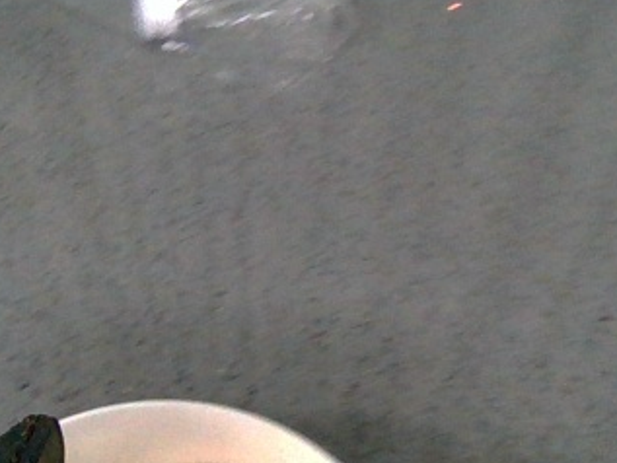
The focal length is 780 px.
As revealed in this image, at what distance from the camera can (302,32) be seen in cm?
38.2

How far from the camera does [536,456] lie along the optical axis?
23.3 centimetres

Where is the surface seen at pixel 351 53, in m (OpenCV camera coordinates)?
(0.021, -0.089, 0.392)

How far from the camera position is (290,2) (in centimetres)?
37.9

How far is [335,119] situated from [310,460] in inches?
8.04

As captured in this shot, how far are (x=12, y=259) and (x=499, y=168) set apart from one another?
19.9cm

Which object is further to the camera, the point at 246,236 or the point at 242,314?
the point at 246,236

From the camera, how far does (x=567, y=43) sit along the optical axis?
408 millimetres

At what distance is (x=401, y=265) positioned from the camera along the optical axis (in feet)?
0.94

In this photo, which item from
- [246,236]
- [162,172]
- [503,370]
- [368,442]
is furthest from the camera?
[162,172]

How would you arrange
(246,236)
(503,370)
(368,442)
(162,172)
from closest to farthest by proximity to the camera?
(368,442), (503,370), (246,236), (162,172)

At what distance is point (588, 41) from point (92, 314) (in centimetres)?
29.5

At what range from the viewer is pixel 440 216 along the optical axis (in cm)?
30.8

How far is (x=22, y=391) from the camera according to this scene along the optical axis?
0.786 ft

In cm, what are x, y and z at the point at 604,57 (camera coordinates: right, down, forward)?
(15.1, -8.9, 40.1)

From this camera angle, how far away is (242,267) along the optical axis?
283 millimetres

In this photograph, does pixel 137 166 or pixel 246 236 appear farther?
pixel 137 166

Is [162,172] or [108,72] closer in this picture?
[162,172]

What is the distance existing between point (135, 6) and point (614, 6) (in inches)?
10.31

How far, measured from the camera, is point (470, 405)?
24.4cm

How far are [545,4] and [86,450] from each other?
364 millimetres

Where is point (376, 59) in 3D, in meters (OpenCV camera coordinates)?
(0.034, -0.085, 0.390)
